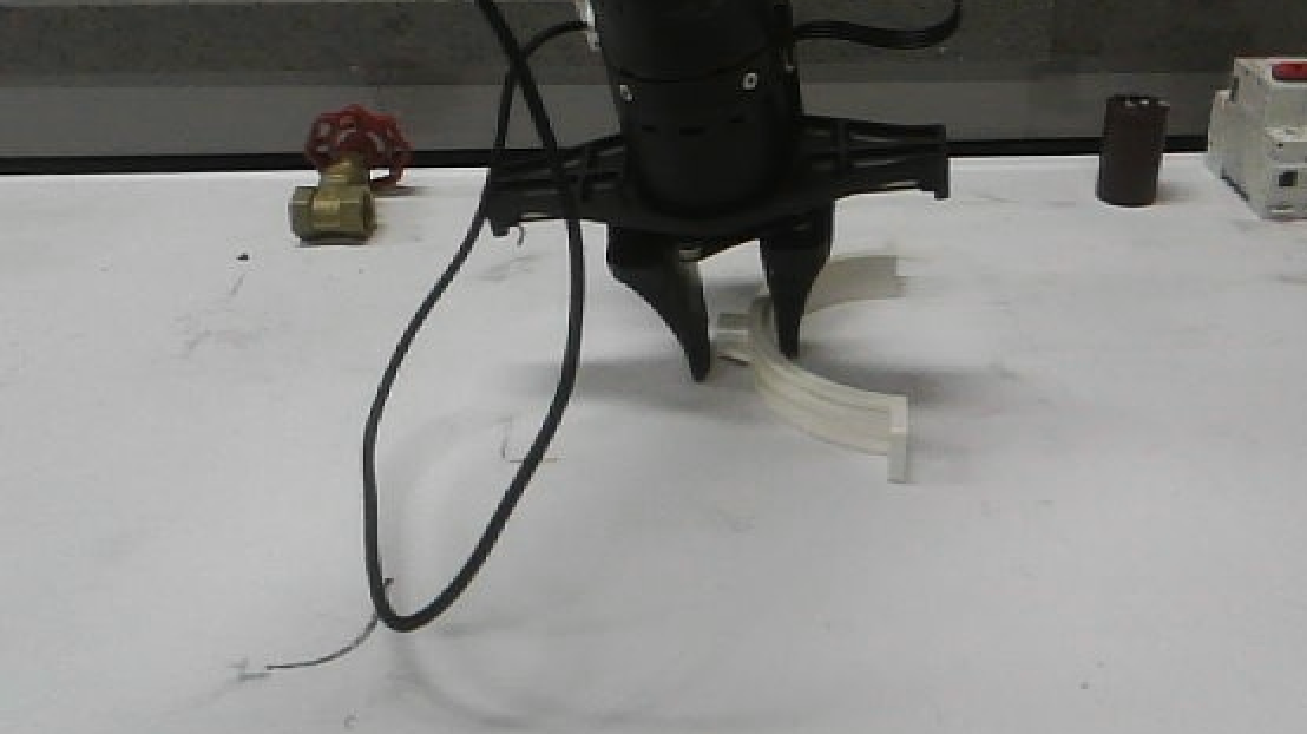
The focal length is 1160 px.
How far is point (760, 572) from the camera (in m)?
0.350
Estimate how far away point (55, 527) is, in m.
0.372
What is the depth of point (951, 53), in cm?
62.3
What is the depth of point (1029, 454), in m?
0.402
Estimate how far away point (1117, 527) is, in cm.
36.7
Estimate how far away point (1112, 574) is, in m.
0.349
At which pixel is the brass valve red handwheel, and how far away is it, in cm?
(362, 149), 59.9 cm
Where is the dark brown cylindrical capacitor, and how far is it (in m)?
(1135, 126), 0.574 m
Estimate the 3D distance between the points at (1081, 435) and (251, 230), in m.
0.419
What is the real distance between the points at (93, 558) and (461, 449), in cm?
11.6
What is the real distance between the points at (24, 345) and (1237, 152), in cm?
57.0
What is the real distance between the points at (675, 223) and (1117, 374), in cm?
18.8
